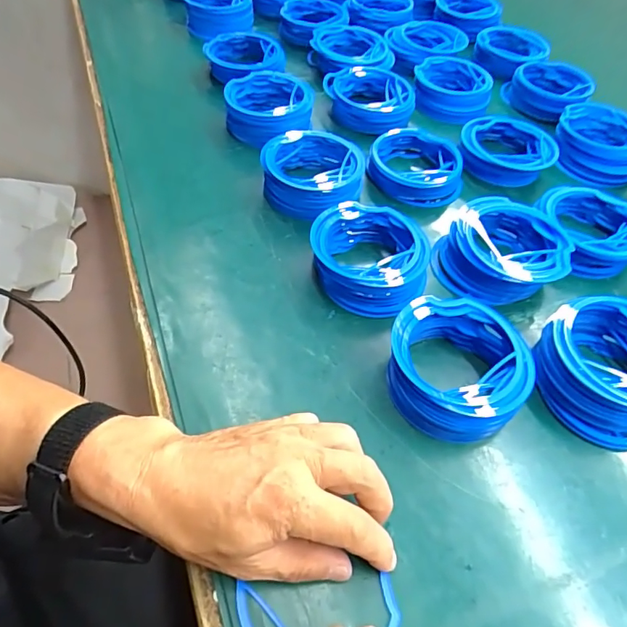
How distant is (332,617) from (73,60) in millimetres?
1412

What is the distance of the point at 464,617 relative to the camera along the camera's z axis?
0.897ft

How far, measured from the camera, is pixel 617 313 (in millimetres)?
386

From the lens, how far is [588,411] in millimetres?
347

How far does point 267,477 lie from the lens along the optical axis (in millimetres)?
255

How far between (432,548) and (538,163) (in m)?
0.414

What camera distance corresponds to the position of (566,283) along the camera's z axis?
448 millimetres

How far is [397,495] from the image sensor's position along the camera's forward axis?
1.038 ft

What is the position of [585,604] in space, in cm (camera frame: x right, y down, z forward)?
(16.0, 17.1, 28.3)

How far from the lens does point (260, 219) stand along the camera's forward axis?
1.535 ft

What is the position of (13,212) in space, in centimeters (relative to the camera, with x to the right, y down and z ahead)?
(-81.7, -27.4, 131.0)

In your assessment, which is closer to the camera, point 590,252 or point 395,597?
point 395,597

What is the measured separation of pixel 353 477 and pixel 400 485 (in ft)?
0.220

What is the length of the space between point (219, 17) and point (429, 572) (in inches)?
28.18

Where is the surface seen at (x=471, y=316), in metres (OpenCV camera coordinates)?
(0.122, 0.003, 0.373)

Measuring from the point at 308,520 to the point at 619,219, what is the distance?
44.4 cm

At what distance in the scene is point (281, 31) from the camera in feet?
2.419

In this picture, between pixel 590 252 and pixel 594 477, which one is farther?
pixel 590 252

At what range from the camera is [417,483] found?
32.2 cm

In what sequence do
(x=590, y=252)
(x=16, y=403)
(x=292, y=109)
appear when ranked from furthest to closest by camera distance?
(x=292, y=109) > (x=590, y=252) > (x=16, y=403)

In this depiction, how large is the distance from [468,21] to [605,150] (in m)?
0.350

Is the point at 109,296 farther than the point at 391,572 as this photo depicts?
Yes

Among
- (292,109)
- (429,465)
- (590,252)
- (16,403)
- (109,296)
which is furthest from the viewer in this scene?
(109,296)
